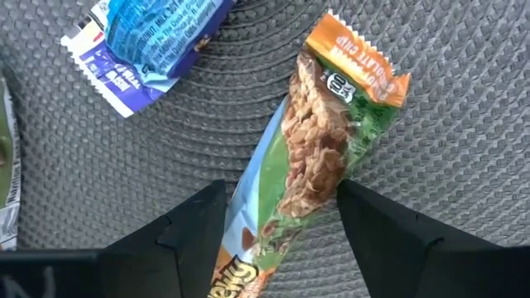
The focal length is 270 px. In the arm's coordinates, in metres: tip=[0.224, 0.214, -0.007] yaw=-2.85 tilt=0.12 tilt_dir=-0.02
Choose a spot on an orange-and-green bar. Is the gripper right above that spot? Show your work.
Orange-and-green bar: pixel (310, 153)
Where the gripper would land: (290, 195)
Gap right in the picture ~ 0.007 m
Gap up in the picture ~ 0.022 m
Picture right, in the arm's axes = (cos(yaw), sin(yaw)) = (cos(-2.85), sin(-2.85)) = (-0.958, -0.287)
Picture up, in the arm's axes = (-sin(yaw), cos(yaw)) = (0.287, -0.958)
Move = gap right * picture right + gap up * picture up = 0.007 * (-0.958, -0.287) + 0.022 * (0.287, -0.958) = (0.000, -0.023) m
Goal = tip + move = (0.224, 0.214) + (0.000, -0.023) = (0.224, 0.191) m
Length of the move = sqrt(0.000**2 + (-0.023)**2) = 0.023 m
Lined up (within 0.02 m)? 0.023 >= 0.02, so no
